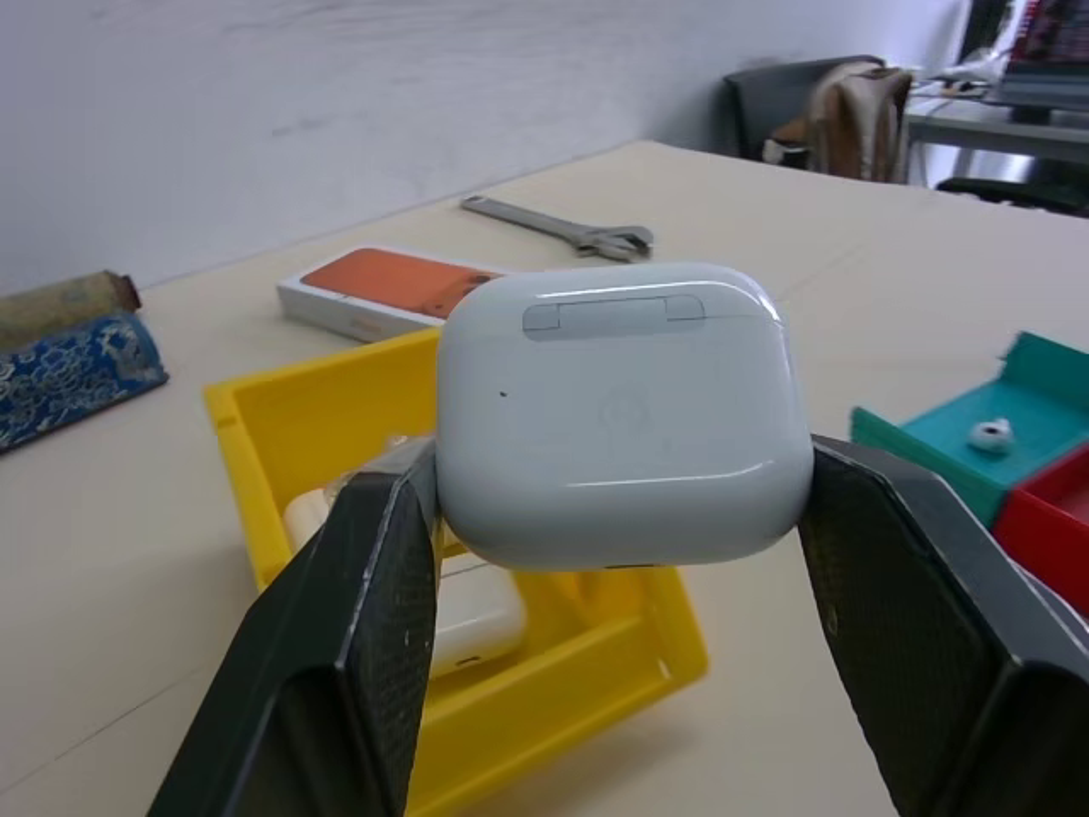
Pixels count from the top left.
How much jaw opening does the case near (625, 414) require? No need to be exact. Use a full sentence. A gripper closing on the case near (625, 414) needs an opening of about 52 mm.
